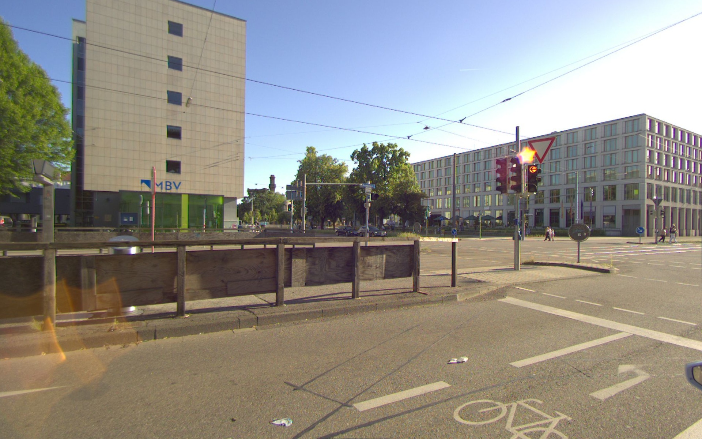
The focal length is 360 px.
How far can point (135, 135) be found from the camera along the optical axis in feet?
112

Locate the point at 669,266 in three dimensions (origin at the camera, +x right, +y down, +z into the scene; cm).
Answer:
(1115, 152, 1272)

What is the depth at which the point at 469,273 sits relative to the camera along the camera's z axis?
995 centimetres

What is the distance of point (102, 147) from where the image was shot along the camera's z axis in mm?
32847

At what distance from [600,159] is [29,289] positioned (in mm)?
91975

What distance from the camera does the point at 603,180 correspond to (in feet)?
247

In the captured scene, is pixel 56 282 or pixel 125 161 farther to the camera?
pixel 125 161

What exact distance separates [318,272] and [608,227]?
8259 cm

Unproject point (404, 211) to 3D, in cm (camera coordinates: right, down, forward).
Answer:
(859, -175, 6025)

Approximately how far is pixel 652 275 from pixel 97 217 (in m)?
39.3

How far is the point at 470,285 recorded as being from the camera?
26.2 feet

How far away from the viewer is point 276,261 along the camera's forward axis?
5677 millimetres

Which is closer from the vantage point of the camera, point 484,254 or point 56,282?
point 56,282

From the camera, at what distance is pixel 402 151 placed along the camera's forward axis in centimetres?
6814

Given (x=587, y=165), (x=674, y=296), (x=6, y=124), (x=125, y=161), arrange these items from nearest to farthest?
(x=674, y=296)
(x=6, y=124)
(x=125, y=161)
(x=587, y=165)

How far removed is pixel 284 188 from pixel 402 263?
94.2 feet

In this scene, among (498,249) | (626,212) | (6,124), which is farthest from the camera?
(626,212)

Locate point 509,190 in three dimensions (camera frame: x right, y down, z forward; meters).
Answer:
(4.86, -0.96, 11.19)

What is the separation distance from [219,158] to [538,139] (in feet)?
111

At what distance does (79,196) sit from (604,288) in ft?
171

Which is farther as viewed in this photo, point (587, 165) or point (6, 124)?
point (587, 165)

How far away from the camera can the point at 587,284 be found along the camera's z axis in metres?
8.82

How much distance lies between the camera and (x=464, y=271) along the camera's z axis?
10.3 metres
